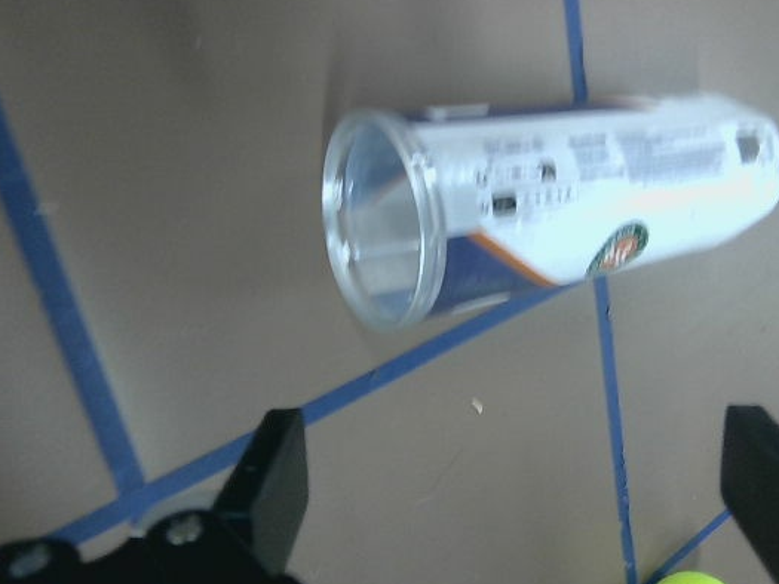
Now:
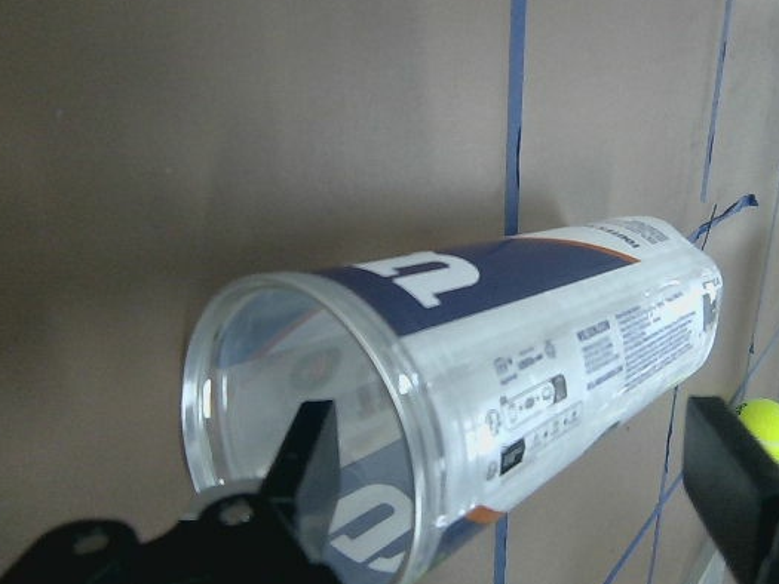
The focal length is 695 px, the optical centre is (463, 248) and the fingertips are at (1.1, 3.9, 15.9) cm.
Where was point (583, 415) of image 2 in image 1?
[579, 199]
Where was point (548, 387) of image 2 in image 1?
[536, 167]
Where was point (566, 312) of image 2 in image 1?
[560, 124]
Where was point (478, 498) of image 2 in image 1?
[476, 226]
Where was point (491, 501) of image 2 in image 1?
[495, 236]
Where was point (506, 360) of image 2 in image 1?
[494, 142]
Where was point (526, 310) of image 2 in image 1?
[521, 119]
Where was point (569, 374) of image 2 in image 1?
[558, 160]
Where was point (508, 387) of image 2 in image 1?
[494, 156]
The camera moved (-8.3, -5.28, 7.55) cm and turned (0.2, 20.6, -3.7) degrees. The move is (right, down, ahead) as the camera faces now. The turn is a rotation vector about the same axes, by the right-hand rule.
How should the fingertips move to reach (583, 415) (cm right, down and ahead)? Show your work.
Match in image 1: (579, 199)
Lens distortion: small
Corrected for the turn = (579, 199) rotated by (-0.2, -20.6, 3.7) degrees = (329, 201)
Disparity in x = 329 - 583 = -254 px
Pixels from centre = 329 - 463 = -134 px
Depth = (focal length · move right - pixels from centre · move ahead) / disparity = (695 · (-8.3) - (-134) · 7.55) / (-254) = (-5768.5 - (-1011.7)) / (-254) = -4756.8 / (-254) = 18.7 cm
Right of the camera = (x - centre x) · depth / focal length = (583 - 463) · 18.7 / 695 = 3.2 cm
Down from the camera = (y - centre y) · depth / focal length = (415 - 248) · 18.7 / 695 = 4.5 cm
Offset = (right, down, depth) - fingertips = (3.2, 4.5, 18.7) - (1.1, 3.9, 15.9) = (2.1, 0.6, 2.8) cm
Would the fingertips close on that exact spot? no
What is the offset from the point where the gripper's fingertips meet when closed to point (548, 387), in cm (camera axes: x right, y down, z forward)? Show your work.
Match in image 1: (536, 167)
Lens distortion: small
Corrected for the turn = (536, 167) rotated by (-0.2, -20.6, 3.7) degrees = (287, 164)
Disparity in x = 287 - 548 = -261 px
Pixels from centre = 287 - 463 = -176 px
Depth = (focal length · move right - pixels from centre · move ahead) / disparity = (695 · (-8.3) - (-176) · 7.55) / (-261) = (-5768.5 - (-1328.8)) / (-261) = -4439.7 / (-261) = 17.0 cm
Right of the camera = (x - centre x) · depth / focal length = (548 - 463) · 17.0 / 695 = 2.1 cm
Down from the camera = (y - centre y) · depth / focal length = (387 - 248) · 17.0 / 695 = 3.4 cm
Offset = (right, down, depth) - fingertips = (2.1, 3.4, 17.0) - (1.1, 3.9, 15.9) = (1.0, -0.5, 1.1) cm
Would the fingertips close on that exact spot? maybe
